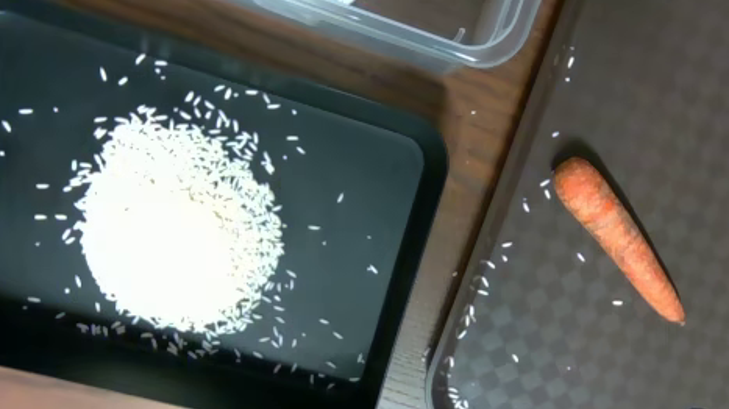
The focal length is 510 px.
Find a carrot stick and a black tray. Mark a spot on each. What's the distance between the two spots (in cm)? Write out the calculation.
Carrot stick: pixel (592, 203), depth: about 29.0 cm
Black tray: pixel (19, 49), depth: about 27.0 cm
Gap in the image plane: about 32.4 cm
Depth gap = 29.0 - 27.0 = 2.0 cm
Distance = sqrt(gap in the image plane^2 + depth gap^2) = sqrt(32.4^2 + 2.0^2) = 32.5 cm
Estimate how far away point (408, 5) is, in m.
0.28
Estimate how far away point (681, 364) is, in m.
0.34
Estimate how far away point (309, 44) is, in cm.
28.4
